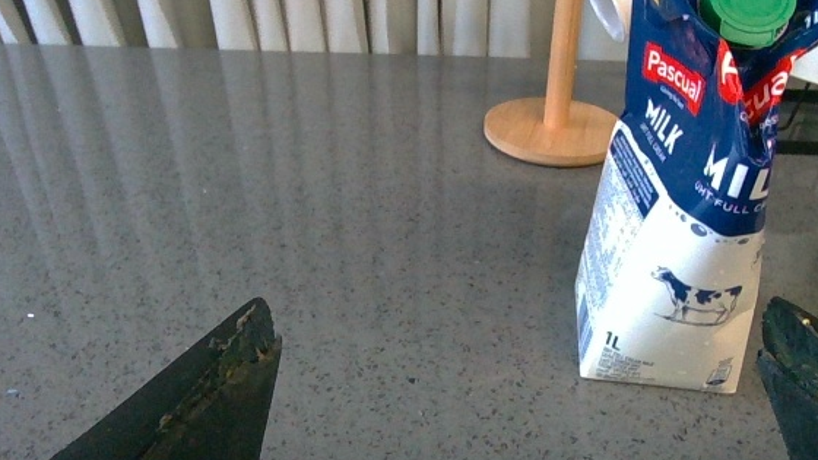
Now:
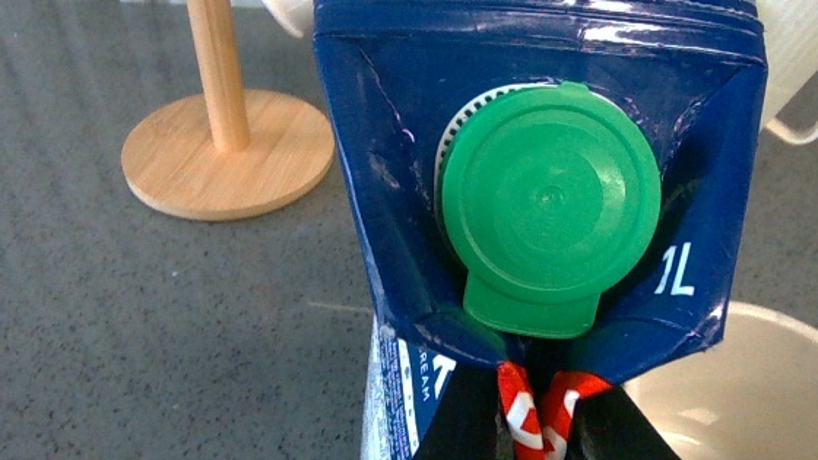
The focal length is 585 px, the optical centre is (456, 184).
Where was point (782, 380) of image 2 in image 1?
out of view
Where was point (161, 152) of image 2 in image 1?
[508, 126]
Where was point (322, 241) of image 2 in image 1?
hidden
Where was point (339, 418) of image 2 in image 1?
hidden
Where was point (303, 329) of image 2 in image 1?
hidden
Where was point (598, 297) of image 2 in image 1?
moved
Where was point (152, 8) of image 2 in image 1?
[440, 53]
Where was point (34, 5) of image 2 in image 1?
[361, 52]
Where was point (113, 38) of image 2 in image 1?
[424, 71]
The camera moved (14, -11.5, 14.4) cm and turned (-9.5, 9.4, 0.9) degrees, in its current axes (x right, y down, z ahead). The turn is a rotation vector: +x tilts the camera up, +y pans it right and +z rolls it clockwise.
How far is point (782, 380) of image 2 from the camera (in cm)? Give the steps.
In image 1: out of view, so can't triangulate
Depth by eye ~ 21.0 cm
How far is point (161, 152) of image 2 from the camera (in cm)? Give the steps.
In image 1: (508, 126)
Lens distortion: small
Without the rotation = (508, 126) rotated by (9.5, -9.4, -0.9) degrees = (410, 25)
Parallax in x = 410 - 161 = 249 px
Pixels from centre = 410 - 456 = -46 px
Depth = (focal length * move right - pixels from centre * move ahead) / parallax = (585 * 14 - (-46) * 14.4) / 249 = (8190 - (-662.4)) / 249 = 8852.4 / 249 = 35.6 cm
